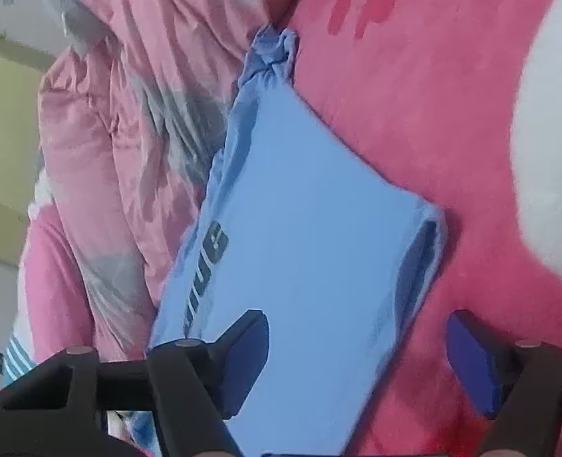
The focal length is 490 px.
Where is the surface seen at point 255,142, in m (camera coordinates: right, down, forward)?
(-0.028, -0.089, 0.520)

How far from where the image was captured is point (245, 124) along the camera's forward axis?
1.794ft

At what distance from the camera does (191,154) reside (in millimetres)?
651

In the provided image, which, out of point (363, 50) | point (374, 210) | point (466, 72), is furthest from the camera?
point (363, 50)

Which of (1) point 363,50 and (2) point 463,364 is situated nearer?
(2) point 463,364

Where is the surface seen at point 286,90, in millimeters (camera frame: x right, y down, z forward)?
(3, -134, 477)

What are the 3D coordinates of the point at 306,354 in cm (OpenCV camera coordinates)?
(1.2, 6.7, 25.8)

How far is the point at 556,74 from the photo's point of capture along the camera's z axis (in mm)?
139

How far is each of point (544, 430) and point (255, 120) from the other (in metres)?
0.509

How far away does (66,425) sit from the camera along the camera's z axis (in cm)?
7.0

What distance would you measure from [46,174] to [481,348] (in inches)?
37.22

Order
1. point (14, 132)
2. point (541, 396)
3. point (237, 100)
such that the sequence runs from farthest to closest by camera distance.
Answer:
point (14, 132)
point (237, 100)
point (541, 396)

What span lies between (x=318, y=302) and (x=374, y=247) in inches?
2.21

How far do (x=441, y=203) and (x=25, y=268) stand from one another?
99.6 centimetres

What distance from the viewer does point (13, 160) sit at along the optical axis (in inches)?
87.87

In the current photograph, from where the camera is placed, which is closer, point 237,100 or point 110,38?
point 237,100

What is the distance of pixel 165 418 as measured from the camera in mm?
76

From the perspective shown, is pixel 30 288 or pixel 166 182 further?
pixel 30 288

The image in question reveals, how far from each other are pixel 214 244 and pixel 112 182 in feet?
1.226

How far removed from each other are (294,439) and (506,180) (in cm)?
16.8

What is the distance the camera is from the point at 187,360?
96 mm

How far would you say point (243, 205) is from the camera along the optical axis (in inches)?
19.20

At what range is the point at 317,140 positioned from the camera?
0.338m
